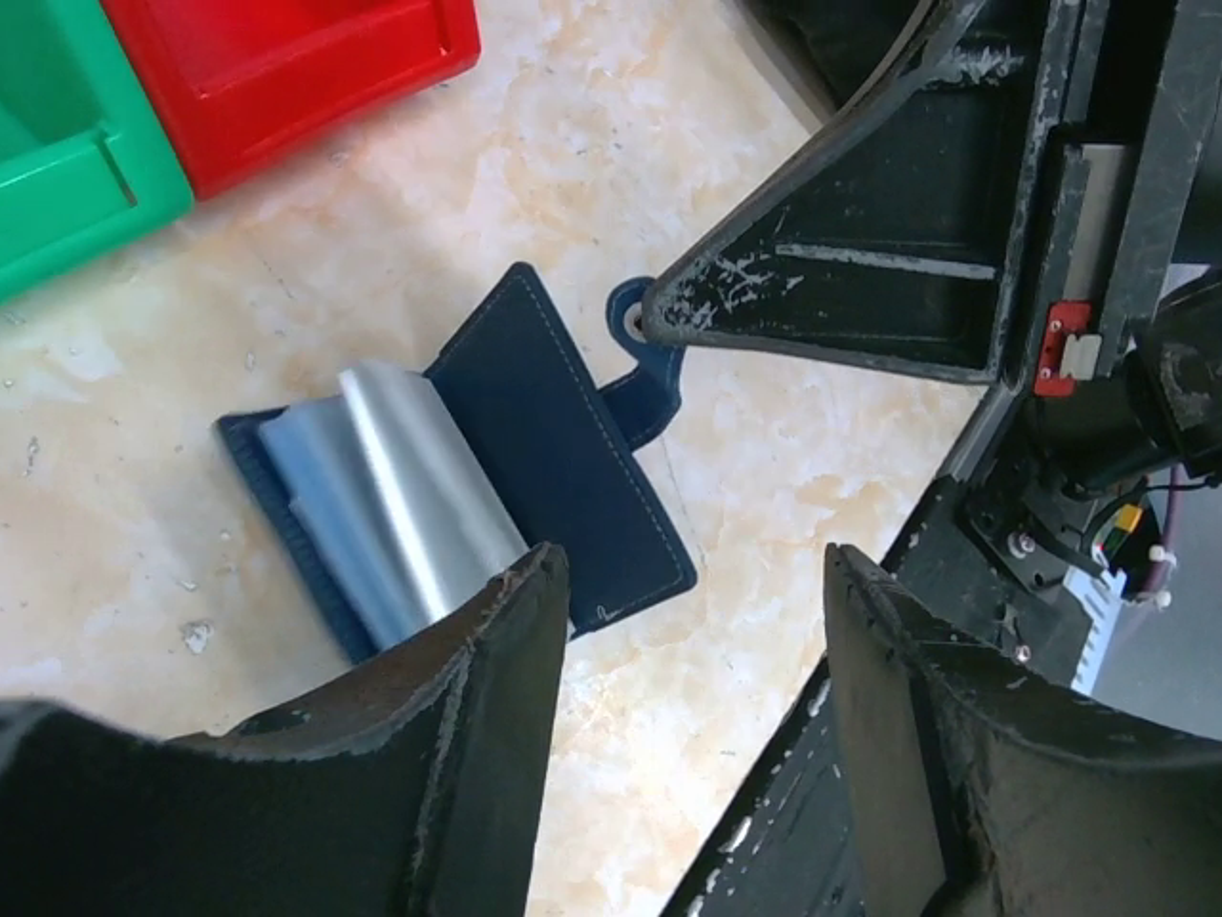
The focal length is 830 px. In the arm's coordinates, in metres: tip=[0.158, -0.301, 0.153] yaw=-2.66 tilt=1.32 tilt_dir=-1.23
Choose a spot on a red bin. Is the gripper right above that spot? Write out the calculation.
Red bin: pixel (260, 67)
Spot straight below the gripper: (477, 677)
Gap right in the picture ≈ -0.097 m
Gap up in the picture ≈ 0.157 m
Picture right, in the arm's axes = (cos(yaw), sin(yaw)) = (cos(-2.66), sin(-2.66)) = (-0.886, -0.463)
Picture up, in the arm's axes = (-sin(yaw), cos(yaw)) = (0.463, -0.886)
Move = gap right × picture right + gap up × picture up = -0.097 × (-0.886, -0.463) + 0.157 × (0.463, -0.886) = (0.159, -0.094) m
Goal = tip + move = (0.158, -0.301) + (0.159, -0.094) = (0.317, -0.395) m
Length of the move = √(0.159² + (-0.094)²) = 0.185 m
Lined up (within 0.02 m)? 0.185 ≥ 0.02, so no
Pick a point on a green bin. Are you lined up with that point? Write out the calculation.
Green bin: pixel (23, 167)
Spot straight below the gripper: (477, 677)
Gap right in the picture ≈ -0.138 m
Gap up in the picture ≈ 0.103 m
Picture right, in the arm's axes = (cos(yaw), sin(yaw)) = (cos(-2.66), sin(-2.66)) = (-0.886, -0.463)
Picture up, in the arm's axes = (-sin(yaw), cos(yaw)) = (0.463, -0.886)
Move = gap right × picture right + gap up × picture up = -0.138 × (-0.886, -0.463) + 0.103 × (0.463, -0.886) = (0.170, -0.027) m
Goal = tip + move = (0.158, -0.301) + (0.170, -0.027) = (0.328, -0.328) m
Length of the move = √(0.170² + (-0.027)²) = 0.172 m
Lined up (within 0.02 m)? 0.172 ≥ 0.02, so no
